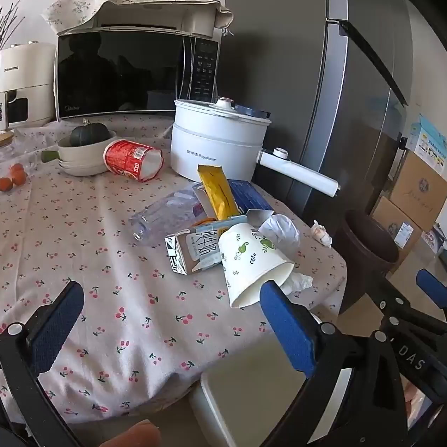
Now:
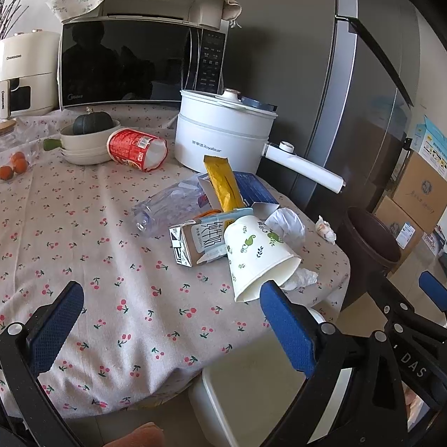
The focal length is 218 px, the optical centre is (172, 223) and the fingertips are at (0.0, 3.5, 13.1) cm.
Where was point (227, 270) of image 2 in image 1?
[222, 277]
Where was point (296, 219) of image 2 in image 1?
[290, 225]
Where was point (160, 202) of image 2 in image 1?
[156, 212]
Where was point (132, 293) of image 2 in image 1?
[130, 301]
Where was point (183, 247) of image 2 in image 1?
[178, 256]
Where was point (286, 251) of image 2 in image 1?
[279, 257]
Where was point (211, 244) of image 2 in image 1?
[206, 252]
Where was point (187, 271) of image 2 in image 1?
[183, 279]
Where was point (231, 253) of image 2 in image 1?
[225, 260]
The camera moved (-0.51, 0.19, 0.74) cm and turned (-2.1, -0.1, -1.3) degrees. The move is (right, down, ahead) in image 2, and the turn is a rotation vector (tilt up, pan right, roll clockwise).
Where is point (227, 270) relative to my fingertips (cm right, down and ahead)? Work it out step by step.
Same point in image 1: (222, 277)
Lens distortion: small
With the camera's turn undone = (222, 277) rotated by (2.1, 0.1, 1.3) degrees = (221, 270)
Parallax in x = 221 - 227 = -6 px, too small to triangulate
Estimated depth ≈ 27.3 cm
Right of the camera ≈ 7.1 cm
Down from the camera ≈ 6.1 cm
From the fingertips = (right, down, depth) - fingertips = (7.1, 6.1, 27.3) - (0.0, 3.5, 13.1) = (7.1, 2.6, 14.2) cm
Would closing now pinch that exact spot? no
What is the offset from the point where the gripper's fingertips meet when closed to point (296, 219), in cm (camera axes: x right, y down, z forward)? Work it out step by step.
Same point in image 1: (290, 225)
Lens distortion: too large to triangulate
Estimated depth ≈ 28.7 cm
Right of the camera ≈ 18.4 cm
Down from the camera ≈ -0.6 cm
From the fingertips = (right, down, depth) - fingertips = (18.4, -0.6, 28.7) - (0.0, 3.5, 13.1) = (18.4, -4.1, 15.6) cm
Would closing now pinch that exact spot? no
